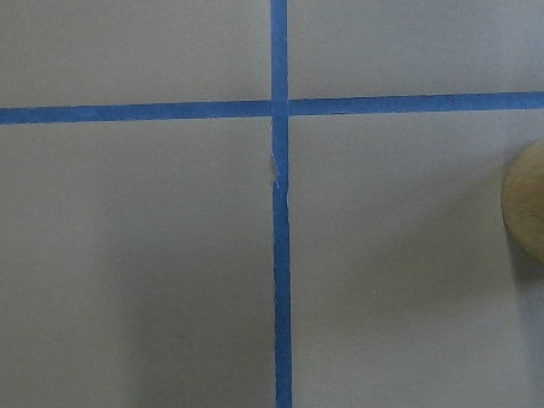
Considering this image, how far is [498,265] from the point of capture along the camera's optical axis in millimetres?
324

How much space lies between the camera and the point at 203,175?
0.346 metres

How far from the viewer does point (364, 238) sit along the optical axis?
0.334 m

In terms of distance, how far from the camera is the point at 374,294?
0.334 metres

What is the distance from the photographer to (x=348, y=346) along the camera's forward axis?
336mm

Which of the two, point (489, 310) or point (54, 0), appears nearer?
point (489, 310)

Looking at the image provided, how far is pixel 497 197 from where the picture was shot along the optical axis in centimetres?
32.4

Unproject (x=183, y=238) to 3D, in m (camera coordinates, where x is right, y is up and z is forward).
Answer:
(-0.054, -0.021, 0.348)

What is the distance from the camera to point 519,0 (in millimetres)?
320

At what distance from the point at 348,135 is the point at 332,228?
0.190 feet

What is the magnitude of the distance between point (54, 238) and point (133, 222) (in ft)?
0.168

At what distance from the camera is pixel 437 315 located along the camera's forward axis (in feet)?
1.080

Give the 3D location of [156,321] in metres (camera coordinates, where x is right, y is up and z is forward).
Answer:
(-0.070, -0.072, 0.351)

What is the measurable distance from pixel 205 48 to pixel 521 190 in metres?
0.204

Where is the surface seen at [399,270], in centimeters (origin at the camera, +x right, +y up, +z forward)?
(7.7, -4.0, 33.2)

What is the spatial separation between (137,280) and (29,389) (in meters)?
0.096

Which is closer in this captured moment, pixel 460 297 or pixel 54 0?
pixel 460 297

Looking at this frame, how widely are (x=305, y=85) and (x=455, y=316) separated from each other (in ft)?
0.544

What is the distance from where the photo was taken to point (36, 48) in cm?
35.8

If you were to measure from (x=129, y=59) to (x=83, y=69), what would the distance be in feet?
0.097

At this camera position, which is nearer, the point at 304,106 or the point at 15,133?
the point at 304,106
